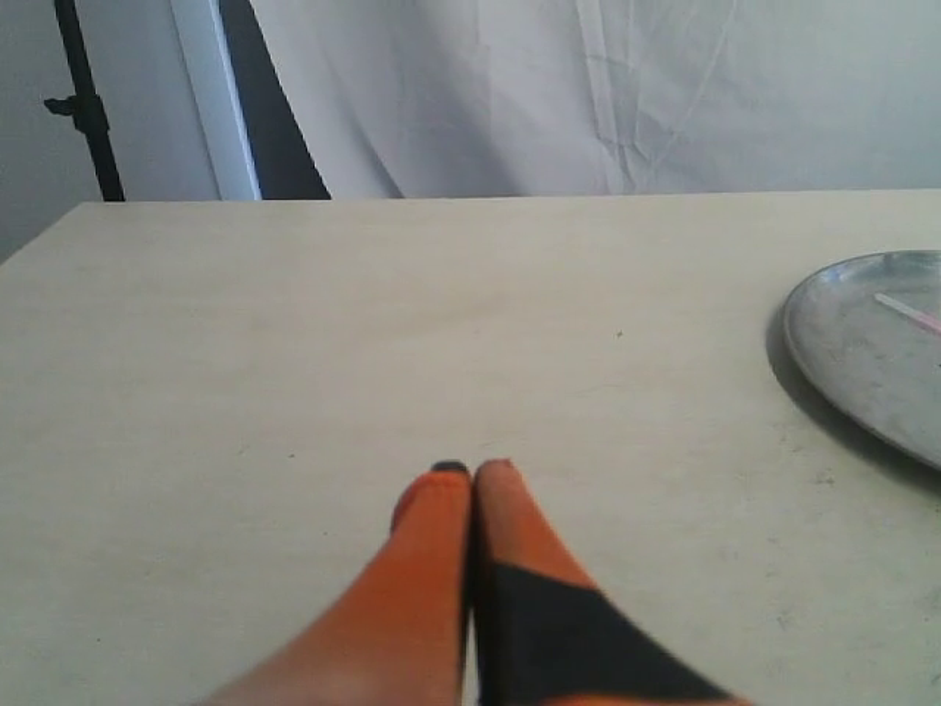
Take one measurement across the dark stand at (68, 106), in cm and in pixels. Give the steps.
Physical span ≈ 4.4 cm
Opposite edges: (51, 111), (99, 98)
Span in pixels = √((99 - 51)² + (111 - 98)²) = 50 px
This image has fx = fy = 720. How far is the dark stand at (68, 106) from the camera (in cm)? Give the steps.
Depth = focal length × physical span / span in pixels = 720 × 4.4 / 50 = 63.4 cm
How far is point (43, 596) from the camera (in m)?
0.312
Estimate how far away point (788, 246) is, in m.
0.562
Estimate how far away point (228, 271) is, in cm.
55.6
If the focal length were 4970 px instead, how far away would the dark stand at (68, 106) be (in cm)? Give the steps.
Depth = focal length × physical span / span in pixels = 4970 × 4.4 / 50 = 437.4 cm
